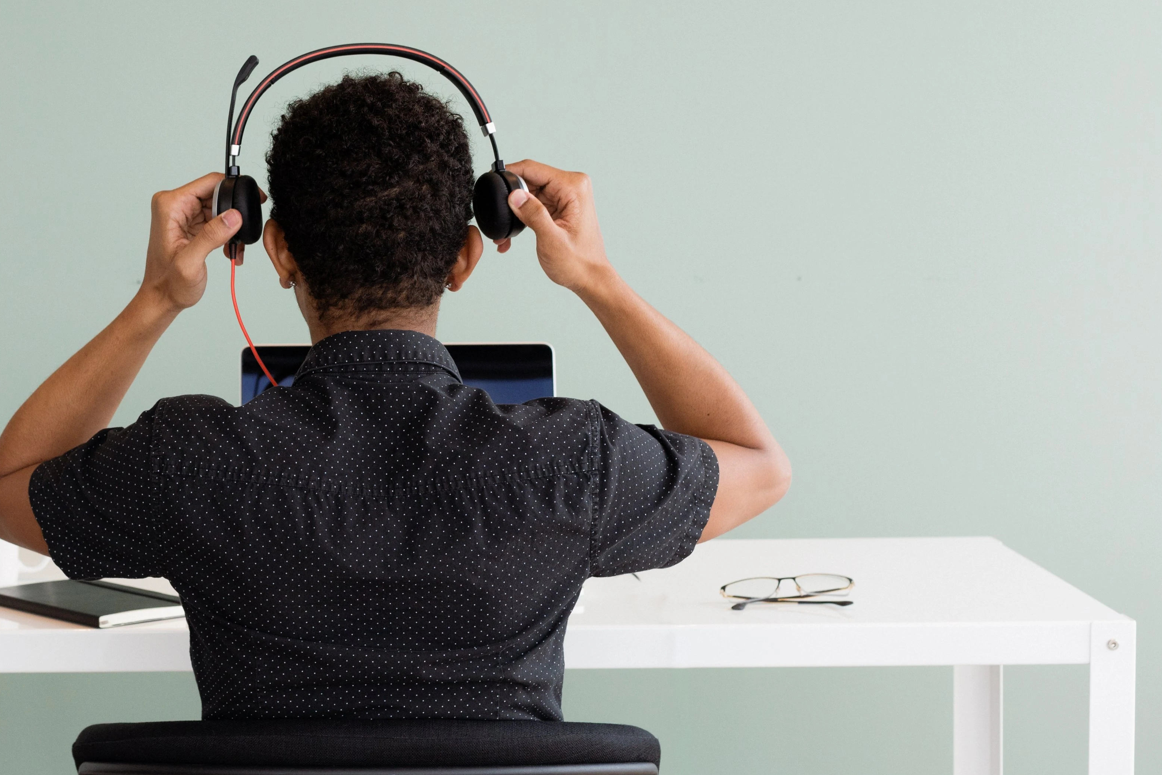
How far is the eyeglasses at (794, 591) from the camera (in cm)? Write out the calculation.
Edge pixels: (720, 590), (852, 584)
Physical span ≈ 16.0 cm
Span in the image = √((852 - 720)² + (590 - 584)²) = 132 px
Focal length ≈ 1370 px
Depth = focal length · physical span / span in the image = 1370 · 16.0 / 132 = 166.1 cm
